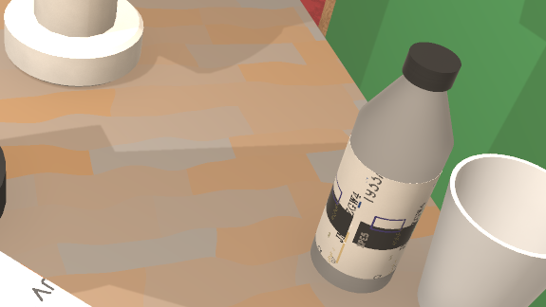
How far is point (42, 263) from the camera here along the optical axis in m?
0.485

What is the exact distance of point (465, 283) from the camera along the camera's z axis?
1.549 ft

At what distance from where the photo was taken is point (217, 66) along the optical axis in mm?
688

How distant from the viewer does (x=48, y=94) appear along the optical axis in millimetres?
611

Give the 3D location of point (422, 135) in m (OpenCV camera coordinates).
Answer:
(0.084, -0.010, 0.442)

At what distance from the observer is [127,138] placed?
23.25 inches

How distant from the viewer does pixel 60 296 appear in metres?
0.368

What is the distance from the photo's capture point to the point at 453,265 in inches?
18.64

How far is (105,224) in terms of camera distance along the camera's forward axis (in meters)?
0.521

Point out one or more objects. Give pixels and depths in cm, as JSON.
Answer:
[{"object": "cup", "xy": [488, 269], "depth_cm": 45.4}, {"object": "bottle", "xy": [387, 173], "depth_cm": 45.4}]
